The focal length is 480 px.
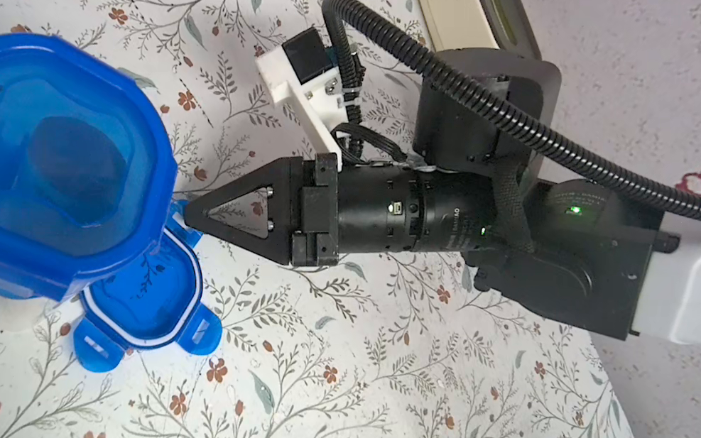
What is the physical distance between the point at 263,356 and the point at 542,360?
0.38 metres

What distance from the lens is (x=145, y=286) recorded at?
28.9 cm

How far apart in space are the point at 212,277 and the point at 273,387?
86 millimetres

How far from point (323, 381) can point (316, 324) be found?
0.04 meters

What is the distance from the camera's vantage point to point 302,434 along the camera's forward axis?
34.2 cm

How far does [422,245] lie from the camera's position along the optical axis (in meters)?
0.32

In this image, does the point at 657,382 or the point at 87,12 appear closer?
the point at 87,12

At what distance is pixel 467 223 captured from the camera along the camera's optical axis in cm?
32.0

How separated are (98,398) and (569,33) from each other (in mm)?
708

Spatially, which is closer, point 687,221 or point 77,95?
point 77,95

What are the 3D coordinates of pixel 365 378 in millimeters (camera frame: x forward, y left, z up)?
(401, -8, -124)

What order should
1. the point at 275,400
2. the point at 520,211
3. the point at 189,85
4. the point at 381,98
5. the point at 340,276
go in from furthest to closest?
the point at 381,98 → the point at 340,276 → the point at 189,85 → the point at 275,400 → the point at 520,211

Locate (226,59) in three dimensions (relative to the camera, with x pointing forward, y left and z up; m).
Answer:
(0.405, 0.109, 0.129)

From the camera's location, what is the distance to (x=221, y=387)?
0.31m

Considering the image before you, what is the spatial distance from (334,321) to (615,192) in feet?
0.67

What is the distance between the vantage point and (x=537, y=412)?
22.00 inches

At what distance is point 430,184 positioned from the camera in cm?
31.7

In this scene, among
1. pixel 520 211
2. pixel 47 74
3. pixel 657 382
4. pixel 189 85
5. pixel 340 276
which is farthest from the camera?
pixel 657 382

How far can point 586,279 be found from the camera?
0.29 metres

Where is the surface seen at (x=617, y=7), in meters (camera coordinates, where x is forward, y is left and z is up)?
(0.689, -0.305, 0.236)

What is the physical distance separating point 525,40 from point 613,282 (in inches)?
18.72

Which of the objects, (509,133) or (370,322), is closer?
(509,133)

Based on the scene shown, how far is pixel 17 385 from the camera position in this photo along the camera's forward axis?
0.723ft
